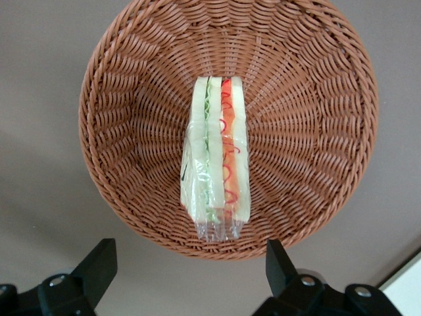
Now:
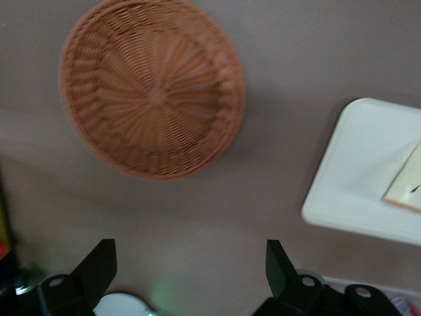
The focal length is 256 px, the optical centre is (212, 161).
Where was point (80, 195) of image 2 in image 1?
[37, 221]
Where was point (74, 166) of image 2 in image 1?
[45, 179]
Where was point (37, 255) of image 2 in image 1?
out of view
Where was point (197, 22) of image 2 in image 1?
[349, 63]
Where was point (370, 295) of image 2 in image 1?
on the gripper
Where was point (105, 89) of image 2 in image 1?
[152, 93]
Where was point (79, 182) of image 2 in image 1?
[43, 202]
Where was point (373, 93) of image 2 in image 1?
out of view
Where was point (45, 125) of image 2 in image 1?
[24, 104]
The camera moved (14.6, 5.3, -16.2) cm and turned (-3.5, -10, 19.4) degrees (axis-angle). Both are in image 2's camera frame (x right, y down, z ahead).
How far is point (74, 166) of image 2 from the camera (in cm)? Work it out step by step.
Match in image 1: (45, 179)
Lens distortion: small
Without the rotation = (45, 179) rotated by (3.5, 10, -19.4) degrees = (114, 205)
Shift in x = 114 - 74 = 40 px
Pixels from centre = 114 - 212 = -98 px
Depth = (focal length * move right - pixels from centre * move ahead) / shift = (256 * 14.6 - (-98) * (-16.2)) / 40 = (3737.6 - 1587.6) / 40 = 2150 / 40 = 53.8 cm
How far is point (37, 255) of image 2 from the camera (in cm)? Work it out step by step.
Match in image 1: out of view, so can't triangulate
Estimated depth: about 64.1 cm
